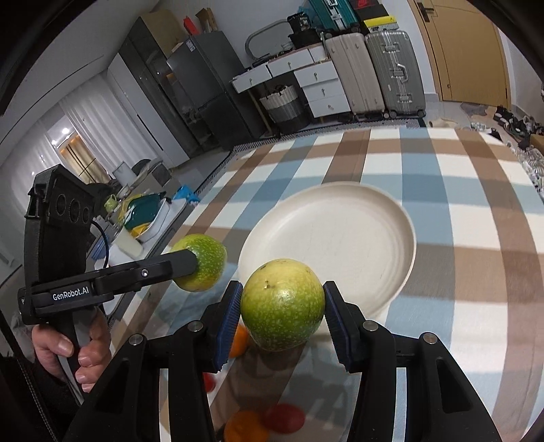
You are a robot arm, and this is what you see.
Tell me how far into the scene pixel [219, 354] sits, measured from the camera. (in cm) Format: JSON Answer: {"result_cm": 6.5}
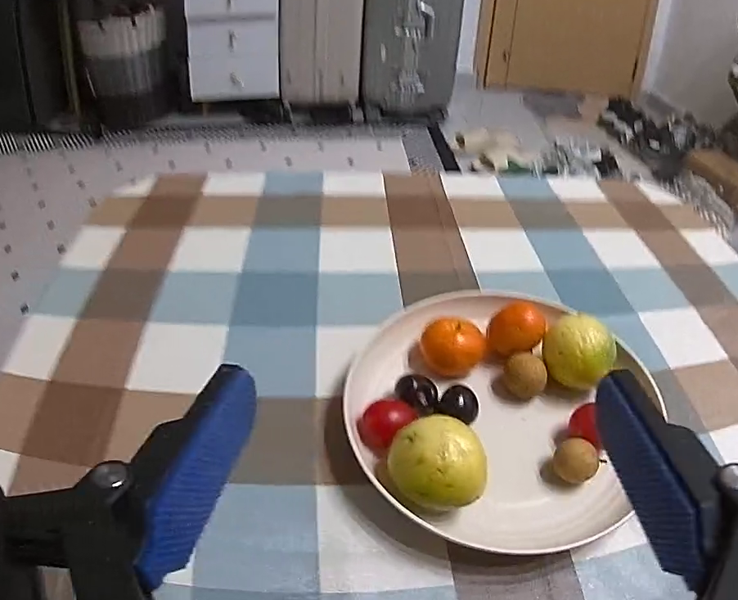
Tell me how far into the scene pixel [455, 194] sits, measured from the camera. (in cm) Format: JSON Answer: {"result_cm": 51.6}
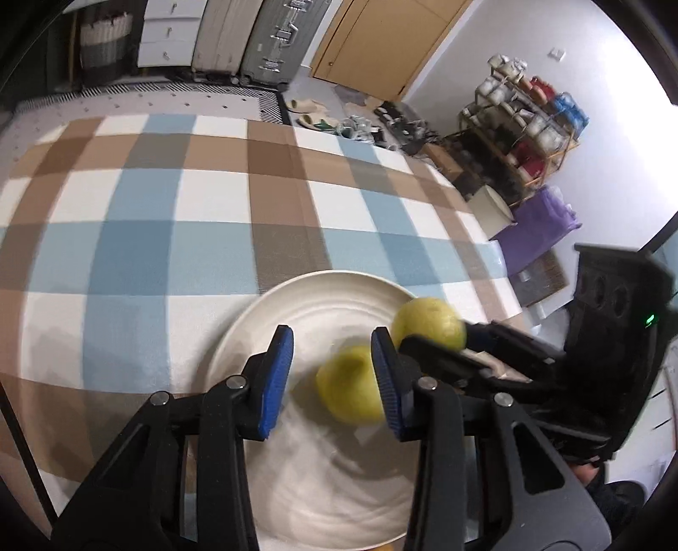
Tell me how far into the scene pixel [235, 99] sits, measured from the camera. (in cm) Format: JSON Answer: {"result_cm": 108.1}
